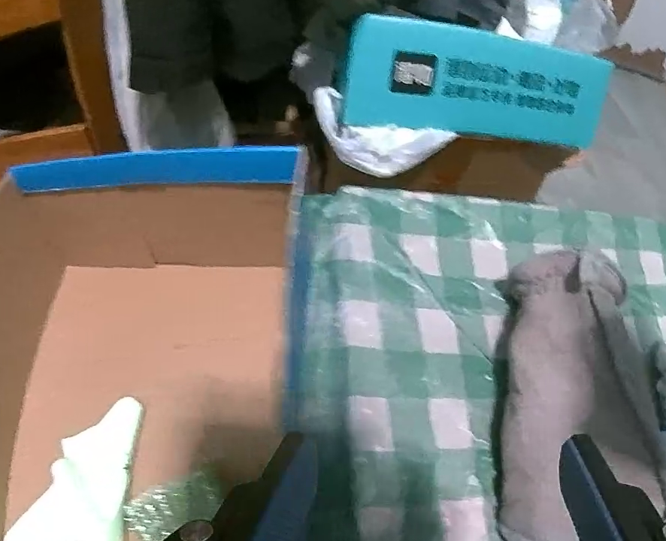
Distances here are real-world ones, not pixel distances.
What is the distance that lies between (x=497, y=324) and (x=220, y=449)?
8.59 inches

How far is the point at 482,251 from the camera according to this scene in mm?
362

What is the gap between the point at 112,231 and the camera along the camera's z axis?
31.4 centimetres

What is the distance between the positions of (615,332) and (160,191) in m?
0.310

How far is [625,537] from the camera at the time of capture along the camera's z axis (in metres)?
0.057

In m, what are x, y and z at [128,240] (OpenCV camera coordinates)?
(-0.155, -0.026, 0.322)

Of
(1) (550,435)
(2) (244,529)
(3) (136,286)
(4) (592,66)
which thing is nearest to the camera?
(2) (244,529)

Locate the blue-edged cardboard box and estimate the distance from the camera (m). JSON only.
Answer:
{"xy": [153, 173], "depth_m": 0.268}

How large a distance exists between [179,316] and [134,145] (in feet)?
1.639

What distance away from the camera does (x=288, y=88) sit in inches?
33.91

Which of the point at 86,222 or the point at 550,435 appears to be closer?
the point at 550,435

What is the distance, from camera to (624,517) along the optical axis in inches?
2.44

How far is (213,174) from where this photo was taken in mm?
267

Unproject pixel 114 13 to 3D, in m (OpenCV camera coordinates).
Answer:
(-0.326, -0.360, 0.523)

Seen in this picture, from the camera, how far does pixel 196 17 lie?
1.604 feet

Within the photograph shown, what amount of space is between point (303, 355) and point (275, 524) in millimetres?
215

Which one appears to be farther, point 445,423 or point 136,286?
point 136,286

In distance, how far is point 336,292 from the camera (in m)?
0.321
